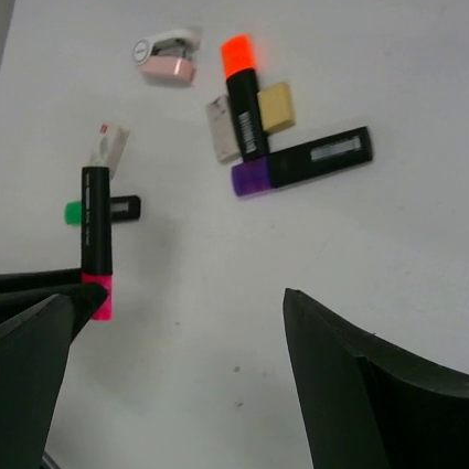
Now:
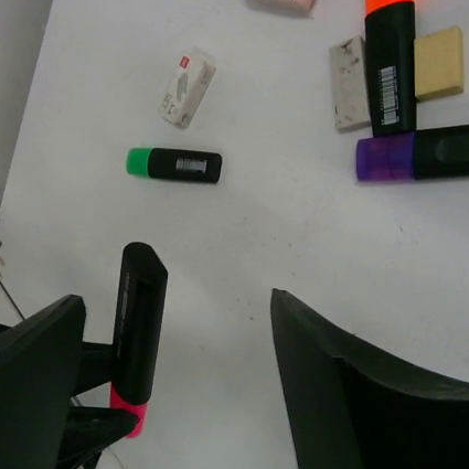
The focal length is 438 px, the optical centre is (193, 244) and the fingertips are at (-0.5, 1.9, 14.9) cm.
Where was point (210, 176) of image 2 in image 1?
[132, 213]
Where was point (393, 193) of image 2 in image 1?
[261, 202]
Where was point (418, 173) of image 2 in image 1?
[274, 184]
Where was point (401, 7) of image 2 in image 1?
[247, 72]
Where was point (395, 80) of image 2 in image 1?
[250, 121]
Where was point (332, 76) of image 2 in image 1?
[210, 125]
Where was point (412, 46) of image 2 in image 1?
[257, 97]
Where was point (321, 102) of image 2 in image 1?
[206, 144]
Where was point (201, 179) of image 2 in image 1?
[126, 217]
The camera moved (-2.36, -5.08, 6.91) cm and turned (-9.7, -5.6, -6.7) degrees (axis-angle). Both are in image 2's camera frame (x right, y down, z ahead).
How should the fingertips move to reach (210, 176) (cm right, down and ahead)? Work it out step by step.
In image 1: (132, 213)
Lens distortion: small
Corrected for the turn = (132, 213) rotated by (9.7, 5.6, 6.7) degrees = (183, 133)
Parallax in y = 133 - 176 = -43 px
Pixels from centre = 133 - 244 = -111 px
Depth = (focal length * move down - pixels from centre * move ahead) / parallax = (438 * (-5.08) - (-111) * 6.91) / (-43) = (-2225.04 - (-767.01)) / (-43) = -1458.03 / (-43) = 33.9 cm
Right of the camera = (x - centre x) * depth / focal length = (210 - 193) * 33.9 / 438 = 1.3 cm
Down from the camera = (y - centre y) * depth / focal length = (176 - 244) * 33.9 / 438 = -5.3 cm
Offset = (right, down, depth) - fingertips = (1.3, -5.3, 33.9) - (-0.5, 1.9, 14.9) = (1.8, -7.2, 19.0) cm
Between the fingers? no
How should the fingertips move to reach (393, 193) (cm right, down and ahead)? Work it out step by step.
In image 1: (261, 202)
Lens distortion: small
Corrected for the turn = (261, 202) rotated by (9.7, 5.6, 6.7) degrees = (318, 135)
Parallax in x = 318 - 393 = -75 px
Pixels from centre = 318 - 193 = 125 px
Depth = (focal length * move right - pixels from centre * move ahead) / parallax = (438 * (-2.36) - 125 * 6.91) / (-75) = (-1033.68 - 863.75) / (-75) = -1897.43 / (-75) = 25.3 cm
Right of the camera = (x - centre x) * depth / focal length = (393 - 193) * 25.3 / 438 = 11.6 cm
Down from the camera = (y - centre y) * depth / focal length = (193 - 244) * 25.3 / 438 = -2.9 cm
Offset = (right, down, depth) - fingertips = (11.6, -2.9, 25.3) - (-0.5, 1.9, 14.9) = (12.1, -4.8, 10.4) cm
Between the fingers? no
